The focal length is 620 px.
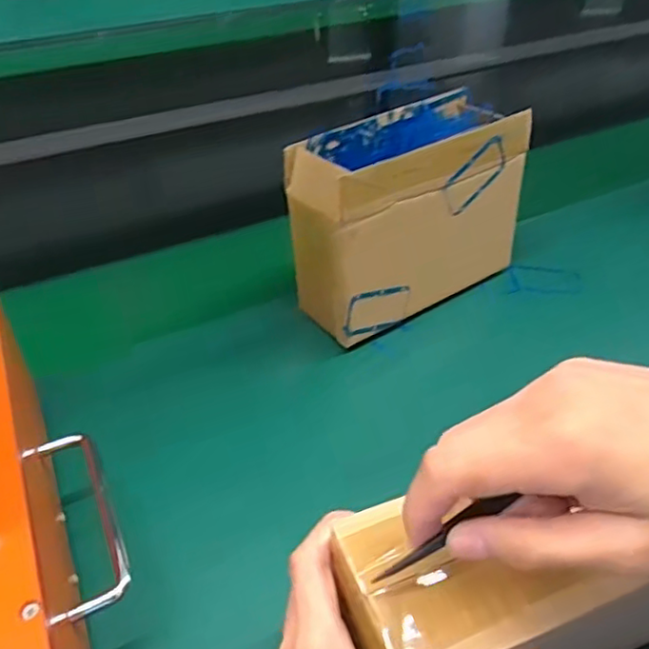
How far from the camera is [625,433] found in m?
0.188

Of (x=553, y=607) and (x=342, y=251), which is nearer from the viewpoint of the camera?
(x=553, y=607)

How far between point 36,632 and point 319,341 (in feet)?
1.042

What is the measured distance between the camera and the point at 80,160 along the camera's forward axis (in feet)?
3.021

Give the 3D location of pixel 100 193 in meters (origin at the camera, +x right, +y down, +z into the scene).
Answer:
(-0.339, -0.198, 0.942)

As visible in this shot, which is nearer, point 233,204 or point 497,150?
point 497,150

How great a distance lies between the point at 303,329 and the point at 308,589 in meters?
0.282

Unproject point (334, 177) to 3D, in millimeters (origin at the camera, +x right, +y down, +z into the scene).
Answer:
(7, -99, 419)

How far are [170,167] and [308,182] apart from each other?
556 millimetres

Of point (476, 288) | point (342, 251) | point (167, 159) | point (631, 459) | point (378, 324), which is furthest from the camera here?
point (167, 159)

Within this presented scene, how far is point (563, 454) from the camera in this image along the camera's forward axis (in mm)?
188

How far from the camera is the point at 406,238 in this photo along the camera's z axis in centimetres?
48.4

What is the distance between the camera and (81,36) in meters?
1.141

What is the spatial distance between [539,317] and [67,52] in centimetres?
102.0

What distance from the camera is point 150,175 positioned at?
94.4cm

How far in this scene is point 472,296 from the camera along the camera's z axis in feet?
1.863

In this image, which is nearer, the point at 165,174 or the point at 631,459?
the point at 631,459

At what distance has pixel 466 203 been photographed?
0.501 meters

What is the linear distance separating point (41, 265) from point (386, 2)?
32.55 inches

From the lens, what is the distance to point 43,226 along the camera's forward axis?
93.7 centimetres

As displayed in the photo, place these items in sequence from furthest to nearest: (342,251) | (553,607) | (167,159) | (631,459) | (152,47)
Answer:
(152,47)
(167,159)
(342,251)
(553,607)
(631,459)

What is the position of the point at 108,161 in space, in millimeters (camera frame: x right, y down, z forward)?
(-324, -244, 930)
